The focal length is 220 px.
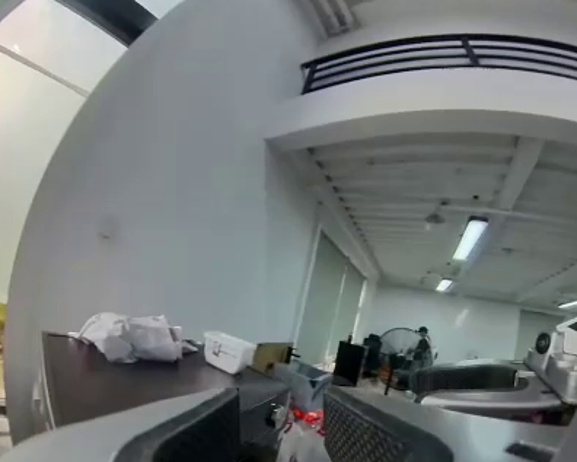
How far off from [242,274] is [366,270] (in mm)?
3936

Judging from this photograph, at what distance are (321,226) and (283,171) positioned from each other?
101.4 cm

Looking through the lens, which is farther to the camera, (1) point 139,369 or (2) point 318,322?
(2) point 318,322

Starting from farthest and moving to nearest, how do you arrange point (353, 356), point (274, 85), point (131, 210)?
point (353, 356) → point (274, 85) → point (131, 210)

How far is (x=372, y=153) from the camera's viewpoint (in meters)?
2.09

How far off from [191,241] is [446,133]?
2.03 meters

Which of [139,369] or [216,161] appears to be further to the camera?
[216,161]

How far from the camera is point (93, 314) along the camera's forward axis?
0.76m

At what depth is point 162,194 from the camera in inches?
44.09

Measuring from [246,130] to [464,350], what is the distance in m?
5.66

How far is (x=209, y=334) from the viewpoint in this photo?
0.61 meters

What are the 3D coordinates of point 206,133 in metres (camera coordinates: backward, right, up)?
(-1.369, -0.520, 0.648)

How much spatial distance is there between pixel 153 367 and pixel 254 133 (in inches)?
69.10

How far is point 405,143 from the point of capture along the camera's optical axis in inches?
71.30

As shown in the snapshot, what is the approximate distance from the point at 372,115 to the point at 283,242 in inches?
50.97

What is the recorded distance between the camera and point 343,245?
3863mm

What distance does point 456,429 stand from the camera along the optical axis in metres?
0.04

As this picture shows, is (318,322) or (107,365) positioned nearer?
(107,365)

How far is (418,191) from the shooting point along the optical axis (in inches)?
92.31

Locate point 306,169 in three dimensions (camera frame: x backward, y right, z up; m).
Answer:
(-2.325, 0.189, 0.642)

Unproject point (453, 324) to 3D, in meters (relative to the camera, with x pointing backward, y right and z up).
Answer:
(-3.968, 3.758, -1.905)

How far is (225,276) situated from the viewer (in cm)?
148.0

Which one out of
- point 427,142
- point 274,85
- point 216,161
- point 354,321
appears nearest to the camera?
point 216,161
